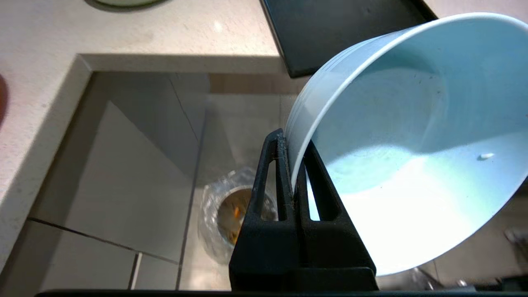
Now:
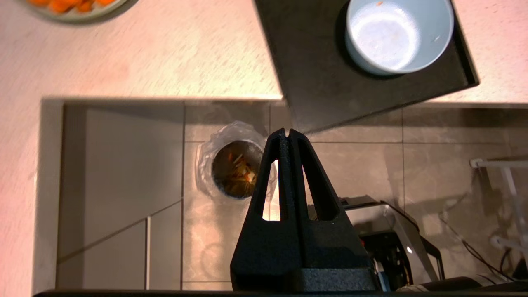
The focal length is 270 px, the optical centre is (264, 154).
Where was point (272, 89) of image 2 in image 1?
[271, 49]
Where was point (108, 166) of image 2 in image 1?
[114, 161]
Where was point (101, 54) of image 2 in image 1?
[134, 28]
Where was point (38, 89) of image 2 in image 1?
[79, 48]
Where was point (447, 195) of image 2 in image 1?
[492, 273]
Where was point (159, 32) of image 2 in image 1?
[183, 16]
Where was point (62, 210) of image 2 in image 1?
[59, 164]
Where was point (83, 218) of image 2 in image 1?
[75, 190]
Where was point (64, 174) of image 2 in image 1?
[72, 132]
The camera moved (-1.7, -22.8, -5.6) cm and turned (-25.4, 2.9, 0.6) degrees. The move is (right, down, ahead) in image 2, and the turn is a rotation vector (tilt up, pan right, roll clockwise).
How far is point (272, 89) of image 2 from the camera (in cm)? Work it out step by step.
In image 1: (271, 49)
Lens distortion: small
Corrected for the turn = (271, 49) rotated by (25.4, -2.9, -0.6) degrees = (255, -132)
Parallax in y = -132 - 89 = -221 px
Pixels from centre = -132 - 154 = -286 px
Depth = (focal length * move down - pixels from centre * move ahead) / parallax = (270 * (-22.8) - (-286) * (-5.6)) / (-221) = (-6156 - 1601.6) / (-221) = -7757.6 / (-221) = 35.1 cm
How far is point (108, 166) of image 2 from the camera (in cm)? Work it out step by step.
In image 1: (114, 161)
Lens distortion: small
Corrected for the turn = (114, 161) rotated by (25.4, -2.9, -0.6) degrees = (80, 34)
Parallax in y = 34 - 166 = -132 px
Pixels from centre = 34 - 154 = -120 px
Depth = (focal length * move down - pixels from centre * move ahead) / parallax = (270 * (-22.8) - (-120) * (-5.6)) / (-132) = (-6156 - 672) / (-132) = -6828 / (-132) = 51.7 cm
